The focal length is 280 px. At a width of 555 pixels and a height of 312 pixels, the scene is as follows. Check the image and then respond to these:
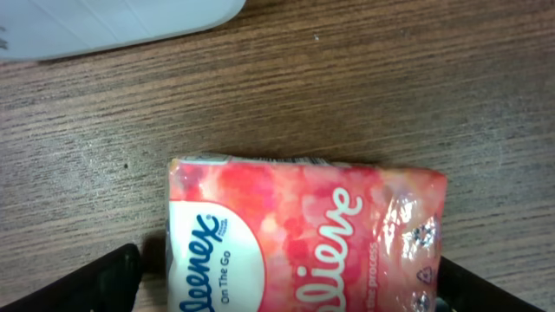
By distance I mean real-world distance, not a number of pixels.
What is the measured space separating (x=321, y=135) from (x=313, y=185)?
3.5 centimetres

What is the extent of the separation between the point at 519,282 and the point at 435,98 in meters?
0.075

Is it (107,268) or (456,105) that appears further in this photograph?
(456,105)

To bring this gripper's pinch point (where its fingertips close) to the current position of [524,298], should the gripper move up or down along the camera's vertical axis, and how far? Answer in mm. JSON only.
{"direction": "down", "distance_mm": 18}

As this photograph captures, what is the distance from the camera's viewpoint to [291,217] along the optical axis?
67mm

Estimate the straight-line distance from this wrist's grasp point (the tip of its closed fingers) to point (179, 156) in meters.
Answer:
0.048

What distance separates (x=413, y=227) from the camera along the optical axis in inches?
2.68

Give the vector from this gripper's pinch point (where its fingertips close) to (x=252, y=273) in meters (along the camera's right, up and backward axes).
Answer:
(-0.005, 0.006, 0.028)

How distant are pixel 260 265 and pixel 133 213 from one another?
0.057 metres

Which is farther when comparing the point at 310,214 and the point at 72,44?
the point at 72,44

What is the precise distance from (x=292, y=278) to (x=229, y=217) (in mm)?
21

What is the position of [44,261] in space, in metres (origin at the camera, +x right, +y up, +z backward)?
(-0.083, -0.038, -0.100)

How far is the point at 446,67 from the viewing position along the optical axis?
3.93 inches

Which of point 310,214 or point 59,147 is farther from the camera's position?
point 59,147

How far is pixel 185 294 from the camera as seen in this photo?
69mm

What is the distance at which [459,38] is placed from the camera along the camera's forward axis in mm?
99

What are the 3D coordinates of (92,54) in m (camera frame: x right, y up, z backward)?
(-0.064, 0.035, -0.098)

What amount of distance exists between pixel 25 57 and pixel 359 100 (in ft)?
0.367

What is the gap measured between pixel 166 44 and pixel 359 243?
89mm

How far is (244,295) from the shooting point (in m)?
0.067

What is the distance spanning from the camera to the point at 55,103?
0.098 meters

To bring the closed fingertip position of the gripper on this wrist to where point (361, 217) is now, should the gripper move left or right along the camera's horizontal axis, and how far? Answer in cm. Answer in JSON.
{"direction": "right", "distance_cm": 2.1}

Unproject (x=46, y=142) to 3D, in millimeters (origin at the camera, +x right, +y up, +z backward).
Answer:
(-81, 4, -99)

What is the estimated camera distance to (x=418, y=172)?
0.233ft

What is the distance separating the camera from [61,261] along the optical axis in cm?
10.0
